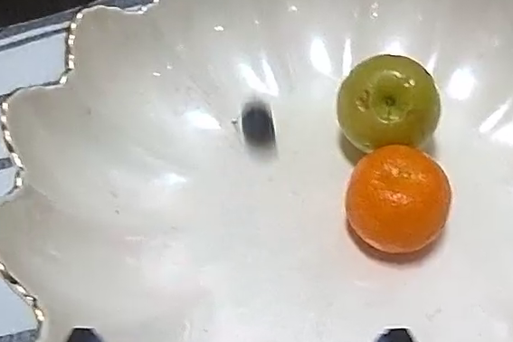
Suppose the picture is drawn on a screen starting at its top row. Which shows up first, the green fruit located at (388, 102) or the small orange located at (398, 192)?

The green fruit.

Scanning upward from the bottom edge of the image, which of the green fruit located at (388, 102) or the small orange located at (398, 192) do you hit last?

The green fruit.

